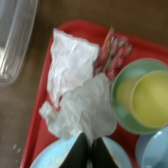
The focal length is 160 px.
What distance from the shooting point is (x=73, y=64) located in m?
0.249

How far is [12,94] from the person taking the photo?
0.866 ft

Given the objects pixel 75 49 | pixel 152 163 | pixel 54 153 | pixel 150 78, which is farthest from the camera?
pixel 152 163

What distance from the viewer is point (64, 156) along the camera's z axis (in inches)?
10.73

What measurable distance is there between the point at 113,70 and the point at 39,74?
12.6cm

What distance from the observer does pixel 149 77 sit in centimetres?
20.7

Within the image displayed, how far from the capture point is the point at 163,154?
12.06 inches

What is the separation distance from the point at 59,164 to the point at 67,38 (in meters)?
0.212

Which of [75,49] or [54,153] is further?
[54,153]

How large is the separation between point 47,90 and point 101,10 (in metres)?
0.170

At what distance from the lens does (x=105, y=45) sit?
0.258 metres

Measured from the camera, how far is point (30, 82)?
0.268 m

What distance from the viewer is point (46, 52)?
0.258m

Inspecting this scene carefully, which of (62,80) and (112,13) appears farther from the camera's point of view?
(112,13)

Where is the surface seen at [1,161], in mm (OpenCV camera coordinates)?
(-136, 129, 266)

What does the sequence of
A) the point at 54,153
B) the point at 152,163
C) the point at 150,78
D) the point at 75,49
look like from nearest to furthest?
1. the point at 150,78
2. the point at 75,49
3. the point at 54,153
4. the point at 152,163

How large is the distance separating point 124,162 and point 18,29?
0.285 metres

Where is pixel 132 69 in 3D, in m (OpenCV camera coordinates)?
(0.075, -0.022, 0.244)

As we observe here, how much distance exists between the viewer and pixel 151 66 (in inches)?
9.69

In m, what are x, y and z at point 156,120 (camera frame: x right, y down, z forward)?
(0.099, 0.050, 0.211)

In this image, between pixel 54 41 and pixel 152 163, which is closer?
pixel 54 41

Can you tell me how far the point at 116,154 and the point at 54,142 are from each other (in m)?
0.111
